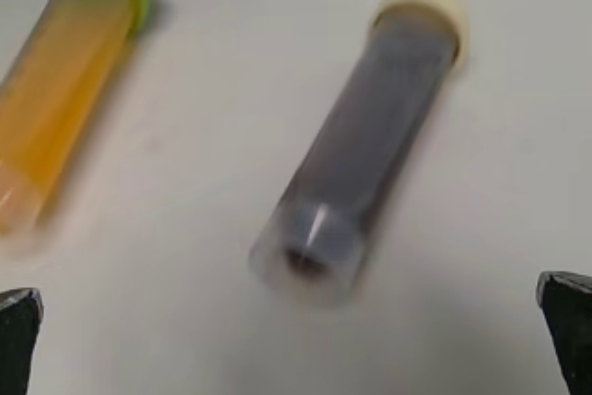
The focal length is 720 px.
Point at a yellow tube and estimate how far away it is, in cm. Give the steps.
Position in the image: (40, 91)
Opposite edges: (7, 72), (91, 116)
Apparent size = sqrt((91 - 7)**2 + (116 - 72)**2) = 95 px
Physical size ~ 3.0 cm
Distance = focal length * physical size / apparent size = 720 * 3.0 / 95 = 22.7 cm
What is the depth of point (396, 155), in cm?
21.3
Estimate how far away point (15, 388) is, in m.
0.090
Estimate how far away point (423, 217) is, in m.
0.227
